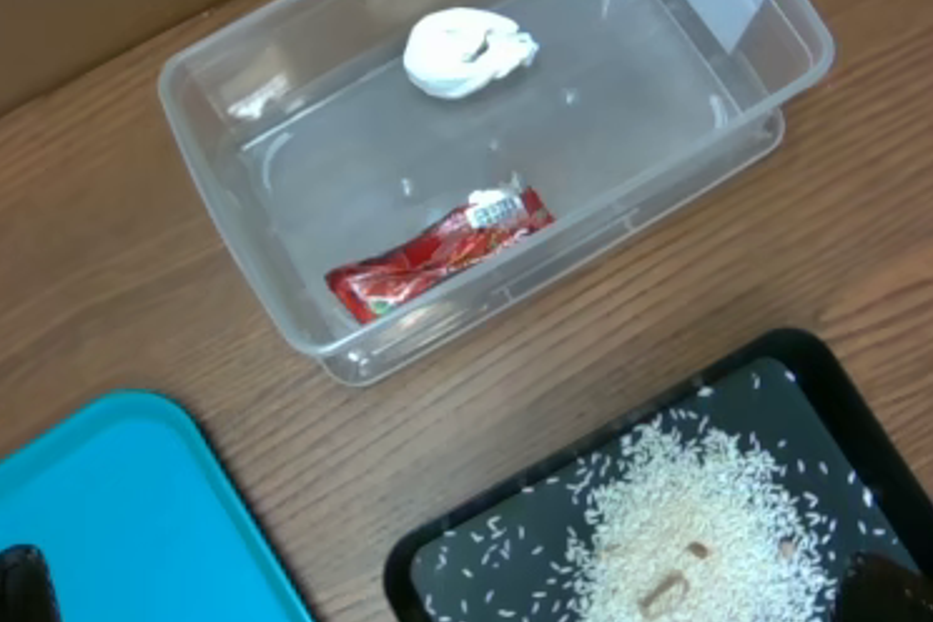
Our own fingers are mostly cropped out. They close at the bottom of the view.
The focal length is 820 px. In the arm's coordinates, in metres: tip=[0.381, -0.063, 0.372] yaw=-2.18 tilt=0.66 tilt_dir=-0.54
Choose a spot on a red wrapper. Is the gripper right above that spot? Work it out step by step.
Red wrapper: pixel (505, 211)
Spot straight below the gripper: (472, 507)
Gap right in the picture ≈ 0.019 m
Gap up in the picture ≈ 0.173 m
Picture right, in the arm's axes = (cos(yaw), sin(yaw)) = (cos(-2.18), sin(-2.18)) = (-0.572, -0.820)
Picture up, in the arm's axes = (-sin(yaw), cos(yaw)) = (0.820, -0.572)
Move = gap right × picture right + gap up × picture up = 0.019 × (-0.572, -0.820) + 0.173 × (0.820, -0.572) = (0.131, -0.115) m
Target = tip + move = (0.381, -0.063) + (0.131, -0.115) = (0.512, -0.178) m
Distance to move = √(0.131² + (-0.115)²) = 0.174 m
Lined up (within 0.02 m)? 0.174 ≥ 0.02, so no
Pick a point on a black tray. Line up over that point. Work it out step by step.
Black tray: pixel (778, 395)
Spot straight below the gripper: (472, 507)
Gap right in the picture ≈ 0.178 m
Gap up in the picture ≈ 0.065 m
Picture right, in the arm's axes = (cos(yaw), sin(yaw)) = (cos(-2.18), sin(-2.18)) = (-0.572, -0.820)
Picture up, in the arm's axes = (-sin(yaw), cos(yaw)) = (0.820, -0.572)
Move = gap right × picture right + gap up × picture up = 0.178 × (-0.572, -0.820) + 0.065 × (0.820, -0.572) = (-0.049, -0.183) m
Target = tip + move = (0.381, -0.063) + (-0.049, -0.183) = (0.332, -0.246) m
Distance to move = √((-0.049)² + (-0.183)²) = 0.189 m
Lined up before moving (within 0.02 m)? 0.189 ≥ 0.02, so no
